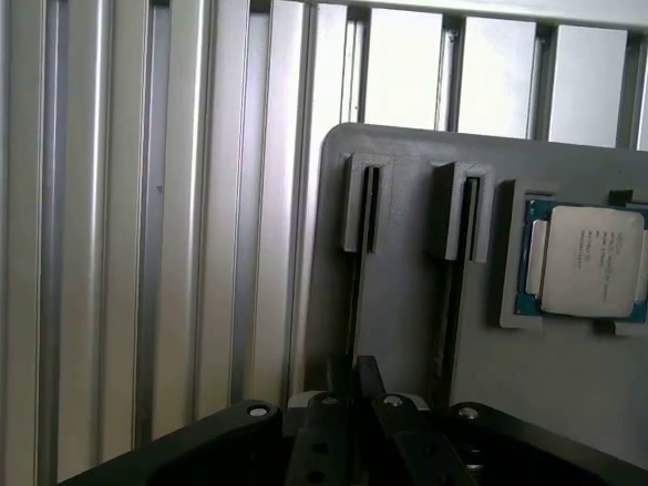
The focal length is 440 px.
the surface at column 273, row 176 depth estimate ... 0.18 meters
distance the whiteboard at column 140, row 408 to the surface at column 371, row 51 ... whiteboard not found
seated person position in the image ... not in frame
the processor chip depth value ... 0.17 meters
